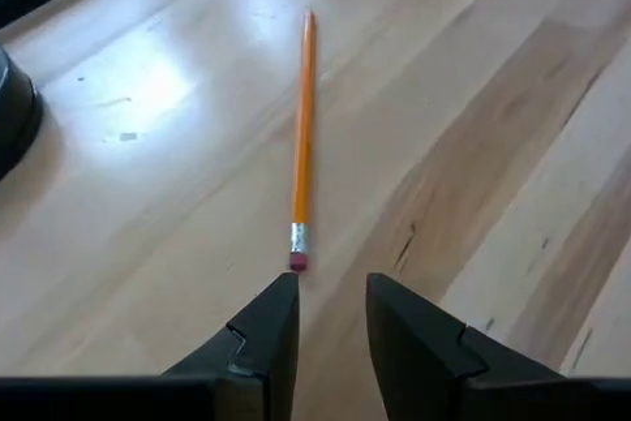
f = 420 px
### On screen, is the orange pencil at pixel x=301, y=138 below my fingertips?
no

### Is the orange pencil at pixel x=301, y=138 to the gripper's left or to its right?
left

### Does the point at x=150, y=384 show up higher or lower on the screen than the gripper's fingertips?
lower

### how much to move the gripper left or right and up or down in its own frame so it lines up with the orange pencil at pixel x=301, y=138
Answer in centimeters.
left: 1.0 cm / up: 2.2 cm

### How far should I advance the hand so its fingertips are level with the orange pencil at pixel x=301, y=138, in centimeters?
about 11.6 cm

